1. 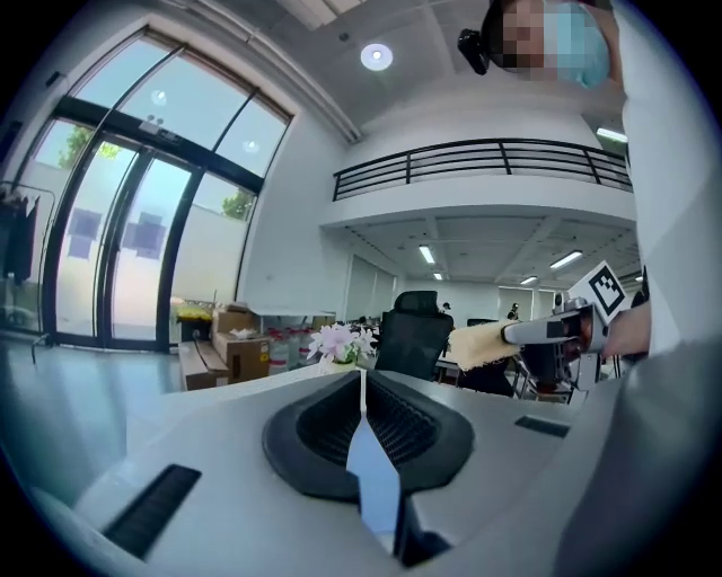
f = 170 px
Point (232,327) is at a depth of 1.62 m.
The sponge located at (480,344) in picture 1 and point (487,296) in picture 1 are 6.30 m apart.
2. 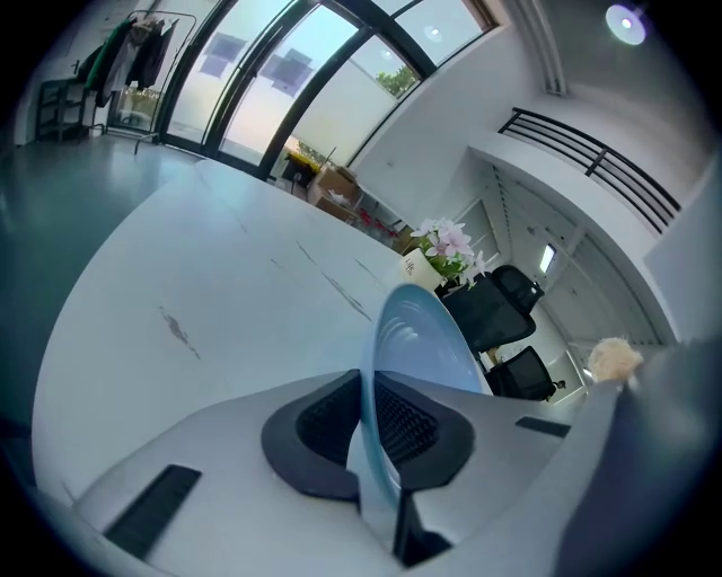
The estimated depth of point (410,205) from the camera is 2.61 m.
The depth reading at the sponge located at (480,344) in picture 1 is 0.18 m.
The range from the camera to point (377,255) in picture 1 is 5.03 m.
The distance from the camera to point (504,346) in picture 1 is 0.18 m.
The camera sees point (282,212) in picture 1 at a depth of 2.45 m.
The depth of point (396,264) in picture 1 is 5.94 m.
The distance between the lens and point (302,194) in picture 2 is 1.72 m.
